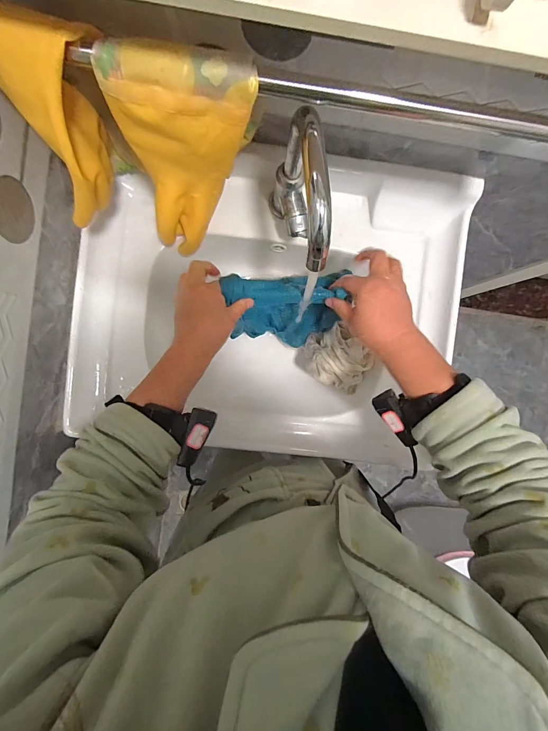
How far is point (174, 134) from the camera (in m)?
0.338
